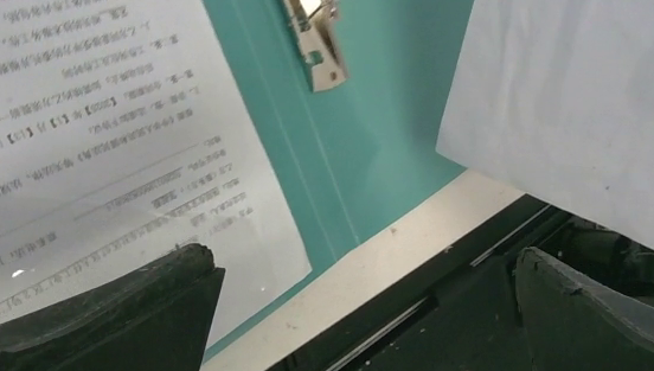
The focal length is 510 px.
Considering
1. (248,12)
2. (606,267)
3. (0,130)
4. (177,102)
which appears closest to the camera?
(0,130)

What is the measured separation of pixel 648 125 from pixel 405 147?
0.162 m

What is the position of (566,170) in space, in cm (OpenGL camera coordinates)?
(13.9, 0.9, -28.3)

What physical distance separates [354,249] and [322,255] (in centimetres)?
2.7

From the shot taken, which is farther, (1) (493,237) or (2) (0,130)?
(1) (493,237)

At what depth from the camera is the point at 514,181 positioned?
308 mm

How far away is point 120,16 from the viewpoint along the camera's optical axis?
9.79 inches

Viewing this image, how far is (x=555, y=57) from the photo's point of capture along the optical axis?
25.9 centimetres

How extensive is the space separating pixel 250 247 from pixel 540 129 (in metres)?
0.178

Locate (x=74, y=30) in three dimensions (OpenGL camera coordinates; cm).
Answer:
(-11.0, 6.8, -23.7)

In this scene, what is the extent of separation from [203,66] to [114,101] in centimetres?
4.8

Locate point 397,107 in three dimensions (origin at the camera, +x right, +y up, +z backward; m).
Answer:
(0.051, 0.055, -0.361)

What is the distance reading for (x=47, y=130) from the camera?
233 millimetres

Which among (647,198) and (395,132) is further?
(395,132)

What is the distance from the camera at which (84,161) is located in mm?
243

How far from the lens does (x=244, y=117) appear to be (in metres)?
0.289

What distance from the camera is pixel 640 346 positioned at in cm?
7.2

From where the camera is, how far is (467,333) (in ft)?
1.390

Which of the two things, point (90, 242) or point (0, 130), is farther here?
point (90, 242)

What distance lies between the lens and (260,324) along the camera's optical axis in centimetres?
30.2

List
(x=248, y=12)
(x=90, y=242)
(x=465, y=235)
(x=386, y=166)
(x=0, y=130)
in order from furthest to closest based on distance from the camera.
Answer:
1. (x=465, y=235)
2. (x=386, y=166)
3. (x=248, y=12)
4. (x=90, y=242)
5. (x=0, y=130)

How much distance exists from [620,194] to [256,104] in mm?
210

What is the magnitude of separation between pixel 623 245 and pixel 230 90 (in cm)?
38.6
